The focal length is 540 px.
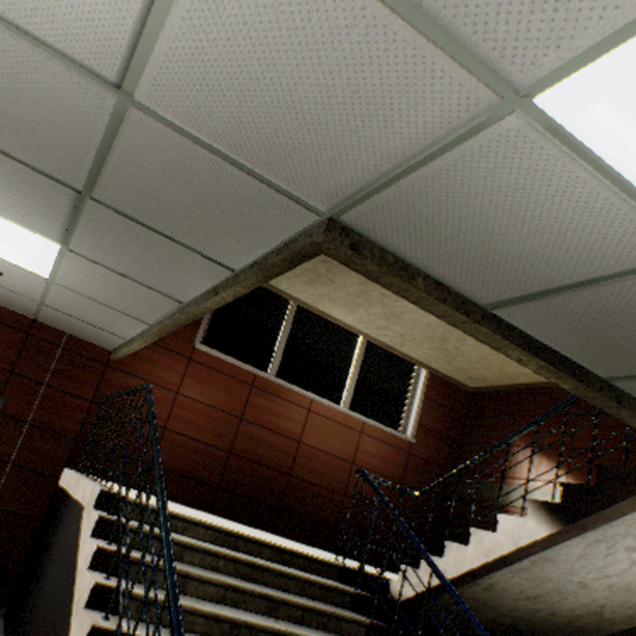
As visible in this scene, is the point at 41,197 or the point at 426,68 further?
the point at 41,197

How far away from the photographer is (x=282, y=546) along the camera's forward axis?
193 inches

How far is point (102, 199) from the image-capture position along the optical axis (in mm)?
2944

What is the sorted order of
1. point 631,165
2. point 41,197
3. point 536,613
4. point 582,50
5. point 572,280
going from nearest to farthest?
1. point 582,50
2. point 631,165
3. point 572,280
4. point 41,197
5. point 536,613

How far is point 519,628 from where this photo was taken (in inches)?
241

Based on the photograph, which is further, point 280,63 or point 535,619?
point 535,619

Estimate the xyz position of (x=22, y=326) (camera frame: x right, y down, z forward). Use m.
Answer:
(-3.59, 0.11, 6.15)

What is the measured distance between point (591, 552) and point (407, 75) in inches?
184

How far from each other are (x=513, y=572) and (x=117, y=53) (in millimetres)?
5229

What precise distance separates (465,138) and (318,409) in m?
6.58

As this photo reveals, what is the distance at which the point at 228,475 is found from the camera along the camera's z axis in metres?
7.22

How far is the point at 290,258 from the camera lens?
283cm

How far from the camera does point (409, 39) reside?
1629 mm

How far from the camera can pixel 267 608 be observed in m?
4.14

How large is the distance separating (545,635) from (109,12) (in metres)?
7.19

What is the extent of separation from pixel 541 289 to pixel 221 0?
184cm

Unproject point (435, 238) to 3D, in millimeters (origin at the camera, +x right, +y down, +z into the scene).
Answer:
(486, -336, 2498)

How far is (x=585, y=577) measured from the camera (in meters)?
5.25

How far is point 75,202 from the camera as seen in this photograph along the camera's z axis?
3.07m

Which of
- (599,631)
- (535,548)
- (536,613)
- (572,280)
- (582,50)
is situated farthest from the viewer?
(599,631)

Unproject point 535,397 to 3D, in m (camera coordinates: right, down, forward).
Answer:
(3.24, 1.27, 8.80)

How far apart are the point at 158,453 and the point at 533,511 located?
3.27 metres

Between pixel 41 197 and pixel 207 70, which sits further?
pixel 41 197
